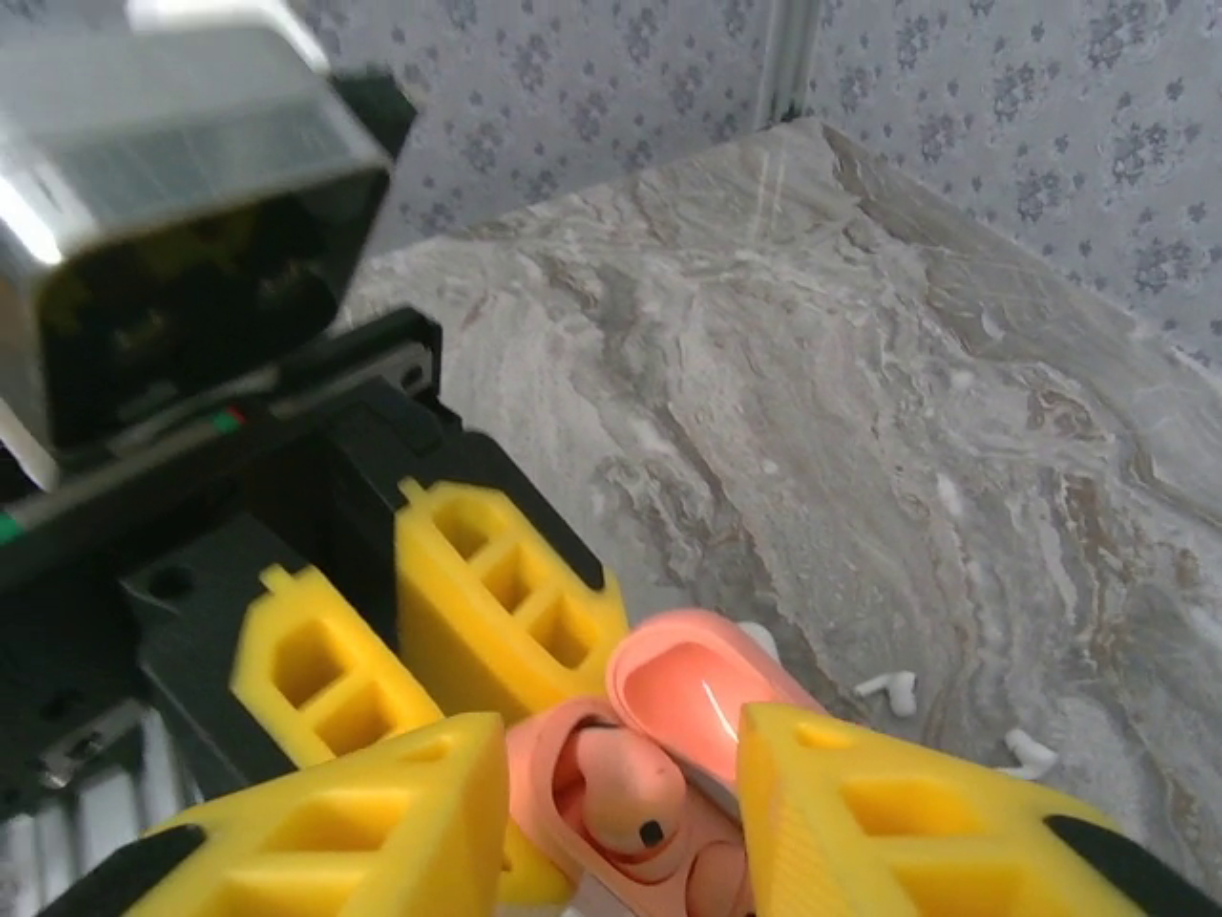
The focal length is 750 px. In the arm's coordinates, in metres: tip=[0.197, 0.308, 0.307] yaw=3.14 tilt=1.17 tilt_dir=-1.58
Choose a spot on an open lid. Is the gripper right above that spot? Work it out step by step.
Open lid: at (699, 698)
Going straight down, the gripper lands at: (622, 780)
Error right in the picture ≈ 0.012 m
Error up in the picture ≈ 0.012 m
Picture right, in the arm's axes = (cos(yaw), sin(yaw)) = (cos(3.14), sin(3.14)) = (-1.000, 0.002)
Picture up, in the arm's axes = (-sin(yaw), cos(yaw)) = (-0.002, -1.000)
Move = error right × picture right + error up × picture up = 0.012 × (-1.000, 0.002) + 0.012 × (-0.002, -1.000) = (-0.012, -0.012) m
Goal = tip + move = (0.197, 0.308) + (-0.012, -0.012) = (0.185, 0.296) m
Length of the move = √((-0.012)² + (-0.012)²) = 0.017 m
Lined up (within 0.02 m)? 0.017 < 0.02, so yes
